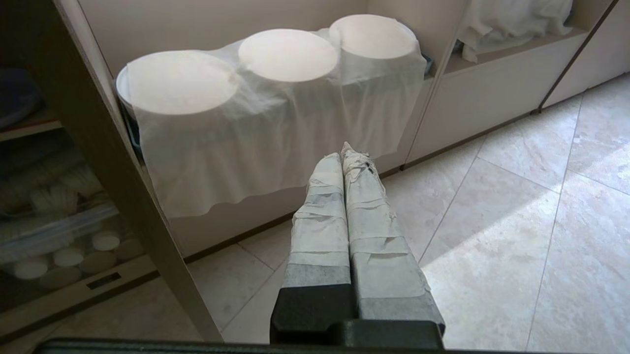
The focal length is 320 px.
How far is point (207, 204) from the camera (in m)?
0.786
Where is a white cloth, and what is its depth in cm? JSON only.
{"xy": [276, 123], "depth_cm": 74.1}
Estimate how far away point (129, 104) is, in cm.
62.4
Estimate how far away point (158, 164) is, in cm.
65.4
